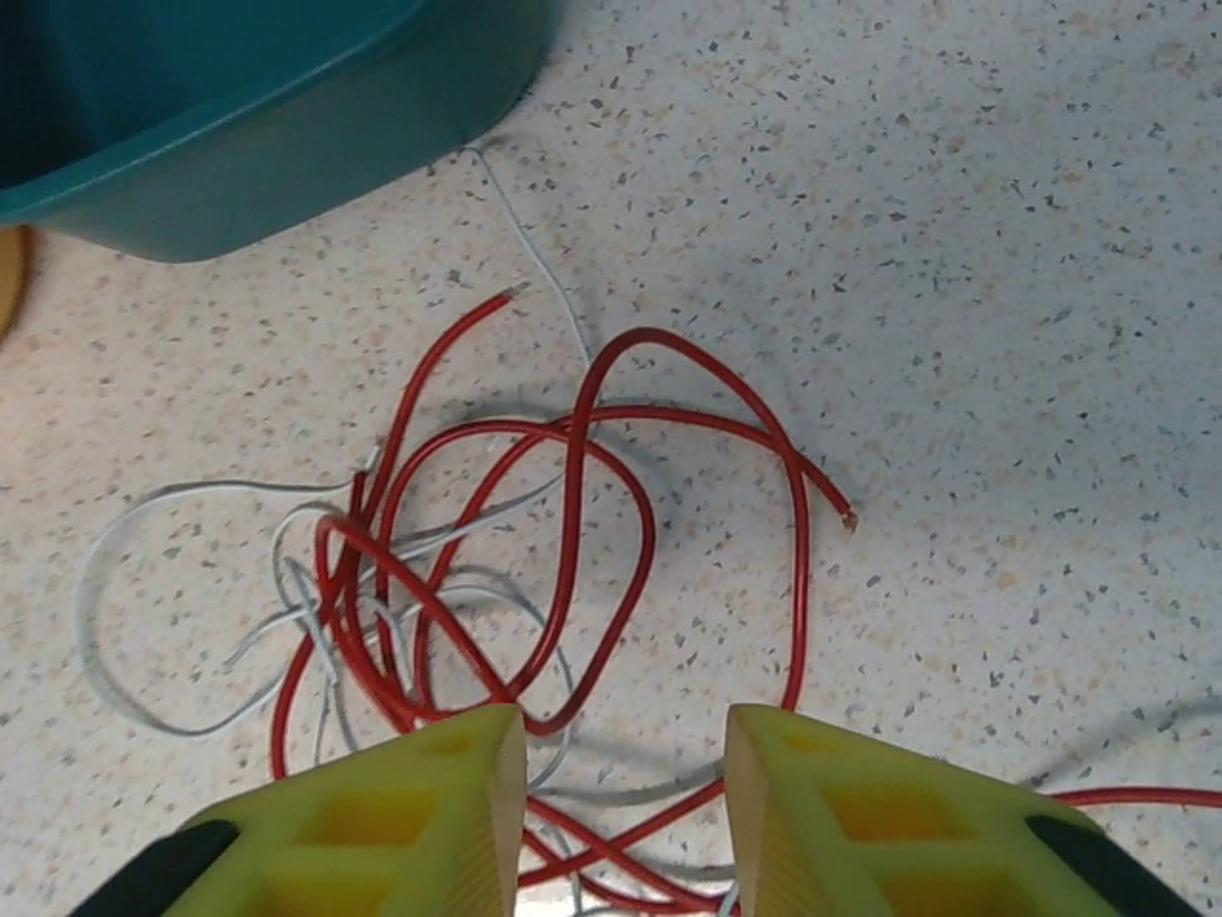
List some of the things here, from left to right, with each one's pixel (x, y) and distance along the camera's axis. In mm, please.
1. teal plastic container: [163, 130]; 140 mm
2. white string: [296, 589]; 199 mm
3. red cord: [606, 868]; 181 mm

